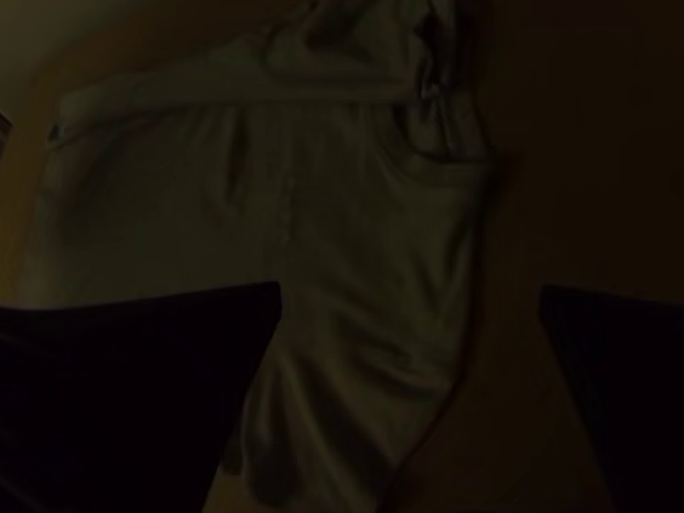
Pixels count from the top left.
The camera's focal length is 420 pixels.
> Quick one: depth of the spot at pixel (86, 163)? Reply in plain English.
Estimated at 18.8 inches.
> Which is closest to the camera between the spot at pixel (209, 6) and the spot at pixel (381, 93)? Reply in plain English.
It's the spot at pixel (381, 93).
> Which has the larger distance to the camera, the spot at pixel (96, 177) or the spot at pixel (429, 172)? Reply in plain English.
The spot at pixel (96, 177) lies farther out.
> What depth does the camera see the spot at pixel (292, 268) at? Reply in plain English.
Close to 13.1 inches.
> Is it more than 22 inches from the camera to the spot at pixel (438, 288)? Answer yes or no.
No
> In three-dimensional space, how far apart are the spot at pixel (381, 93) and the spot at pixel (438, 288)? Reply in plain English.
~6.4 inches
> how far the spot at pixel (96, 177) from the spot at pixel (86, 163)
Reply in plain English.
Just about 1.7 inches.
